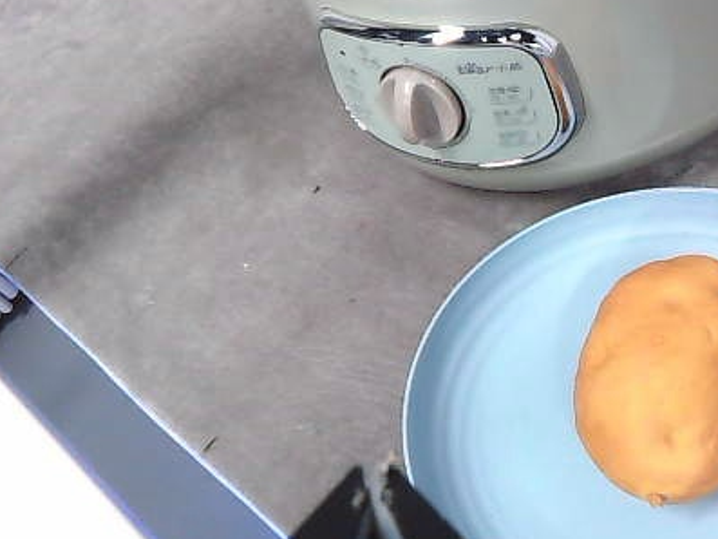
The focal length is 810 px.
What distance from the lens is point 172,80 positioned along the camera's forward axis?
1.914ft

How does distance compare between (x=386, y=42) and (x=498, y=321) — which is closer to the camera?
(x=386, y=42)

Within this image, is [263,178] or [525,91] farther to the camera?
[263,178]

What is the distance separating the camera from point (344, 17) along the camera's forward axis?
0.349 metres

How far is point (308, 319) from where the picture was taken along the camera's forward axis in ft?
1.384

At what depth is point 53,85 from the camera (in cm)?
63.6

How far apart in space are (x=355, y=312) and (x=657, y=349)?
0.170m

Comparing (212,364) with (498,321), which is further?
(212,364)

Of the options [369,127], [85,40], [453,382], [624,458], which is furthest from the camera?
[85,40]

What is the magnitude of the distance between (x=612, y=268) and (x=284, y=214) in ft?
0.628

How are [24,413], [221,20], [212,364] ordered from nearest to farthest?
[212,364] < [24,413] < [221,20]

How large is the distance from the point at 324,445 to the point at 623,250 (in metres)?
0.162

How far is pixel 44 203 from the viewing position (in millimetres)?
557

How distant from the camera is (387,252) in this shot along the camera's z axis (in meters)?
0.428

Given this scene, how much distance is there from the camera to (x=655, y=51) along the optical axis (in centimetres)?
32.2

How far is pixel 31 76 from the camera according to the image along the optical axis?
2.145 feet

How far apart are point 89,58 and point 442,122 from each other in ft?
1.267

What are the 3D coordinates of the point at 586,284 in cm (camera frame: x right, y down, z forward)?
(10.2, 0.7, 36.5)

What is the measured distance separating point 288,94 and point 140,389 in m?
0.211

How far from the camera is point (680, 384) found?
0.889ft

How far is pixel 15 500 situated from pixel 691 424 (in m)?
0.337

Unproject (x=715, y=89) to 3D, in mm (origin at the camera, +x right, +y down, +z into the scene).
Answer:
(149, -75, 346)

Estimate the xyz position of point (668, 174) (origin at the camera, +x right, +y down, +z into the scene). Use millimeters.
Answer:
(147, -45, 390)
